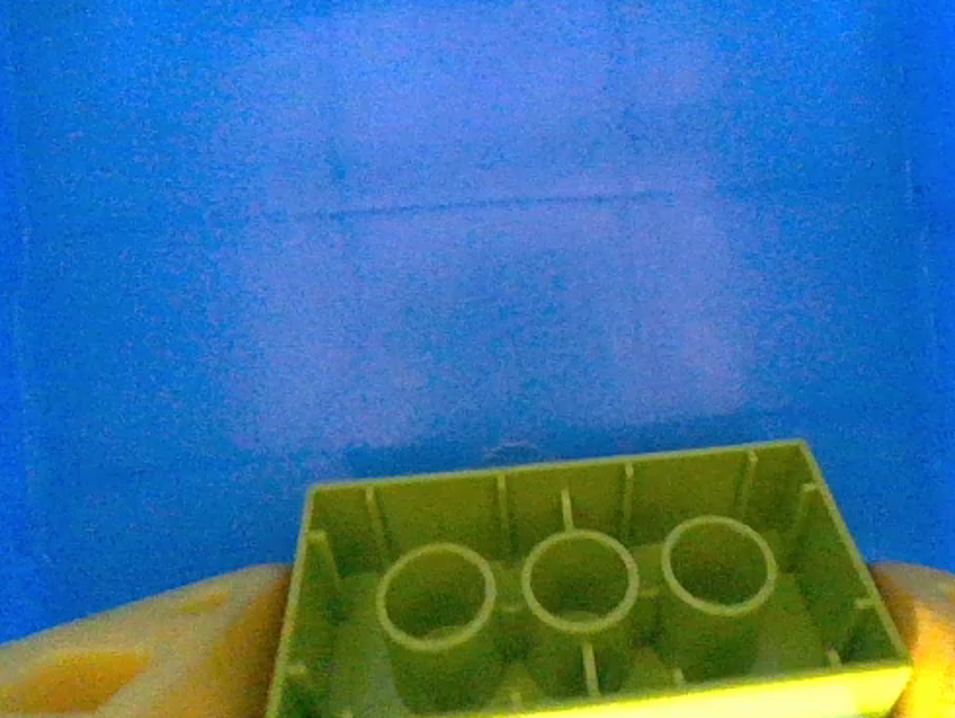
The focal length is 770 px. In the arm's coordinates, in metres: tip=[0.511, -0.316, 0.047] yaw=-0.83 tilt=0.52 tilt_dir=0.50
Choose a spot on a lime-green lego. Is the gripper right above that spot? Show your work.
Lime-green lego: pixel (583, 627)
Spot straight below the gripper: (581, 606)
Offset right in the image ≈ -0.002 m
Offset up in the image ≈ 0.003 m
Image right, in the arm's axes = (cos(yaw), sin(yaw)) = (cos(-0.83), sin(-0.83)) = (0.675, -0.738)
Image up, in the arm's axes = (-sin(yaw), cos(yaw)) = (0.738, 0.675)
Move = offset right × image right + offset up × image up = -0.002 × (0.675, -0.738) + 0.003 × (0.738, 0.675) = (0.001, 0.004) m
Goal = tip + move = (0.511, -0.316) + (0.001, 0.004) = (0.512, -0.312) m
Distance to move = √(0.001² + 0.004²) = 0.004 m
Lined up (within 0.02 m)? 0.004 < 0.02, so yes
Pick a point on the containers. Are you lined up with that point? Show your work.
Containers: pixel (548, 139)
Spot straight below the gripper: (581, 606)
Offset right in the image ≈ -0.001 m
Offset up in the image ≈ 0.061 m
Image right, in the arm's axes = (cos(yaw), sin(yaw)) = (cos(-0.83), sin(-0.83)) = (0.675, -0.738)
Image up, in the arm's axes = (-sin(yaw), cos(yaw)) = (0.738, 0.675)
Move = offset right × image right + offset up × image up = -0.001 × (0.675, -0.738) + 0.061 × (0.738, 0.675) = (0.044, 0.042) m
Goal = tip + move = (0.511, -0.316) + (0.044, 0.042) = (0.555, -0.274) m
Distance to move = √(0.044² + 0.042²) = 0.061 m
Lined up (within 0.02 m)? 0.061 ≥ 0.02, so no
